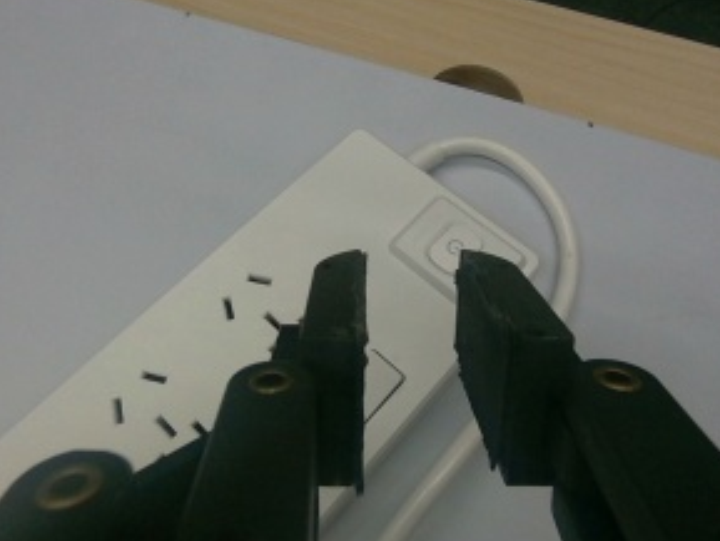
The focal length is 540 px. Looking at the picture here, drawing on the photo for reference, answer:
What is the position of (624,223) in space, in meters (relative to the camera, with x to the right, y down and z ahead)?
(0.103, -0.018, 0.210)

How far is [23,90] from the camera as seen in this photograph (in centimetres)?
24.8

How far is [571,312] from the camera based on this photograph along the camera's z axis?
195mm

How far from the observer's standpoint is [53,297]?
20.4 centimetres

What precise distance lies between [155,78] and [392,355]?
0.177 metres

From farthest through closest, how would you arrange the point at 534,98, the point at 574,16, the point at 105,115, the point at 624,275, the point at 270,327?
the point at 574,16 > the point at 534,98 > the point at 105,115 > the point at 624,275 > the point at 270,327

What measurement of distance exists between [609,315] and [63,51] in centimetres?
27.1

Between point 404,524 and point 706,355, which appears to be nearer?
point 404,524

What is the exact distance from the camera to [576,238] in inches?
7.98

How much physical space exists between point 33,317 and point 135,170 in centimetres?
7.1

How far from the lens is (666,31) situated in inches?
41.73

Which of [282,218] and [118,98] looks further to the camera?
[118,98]

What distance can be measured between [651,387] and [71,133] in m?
0.247

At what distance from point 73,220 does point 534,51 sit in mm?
236

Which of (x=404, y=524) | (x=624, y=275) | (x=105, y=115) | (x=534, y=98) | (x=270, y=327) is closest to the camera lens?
(x=404, y=524)

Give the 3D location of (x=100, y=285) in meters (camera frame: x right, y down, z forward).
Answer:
(-0.099, 0.006, 0.205)

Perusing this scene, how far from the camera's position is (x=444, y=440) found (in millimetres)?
178

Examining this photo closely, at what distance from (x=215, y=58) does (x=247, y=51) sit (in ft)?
0.051

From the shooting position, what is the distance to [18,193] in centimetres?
22.5

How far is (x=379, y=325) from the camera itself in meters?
0.169

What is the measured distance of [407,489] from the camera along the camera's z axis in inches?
6.78

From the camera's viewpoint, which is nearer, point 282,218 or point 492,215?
point 282,218

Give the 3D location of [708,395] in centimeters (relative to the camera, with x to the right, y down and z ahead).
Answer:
(11.8, 4.2, 18.2)
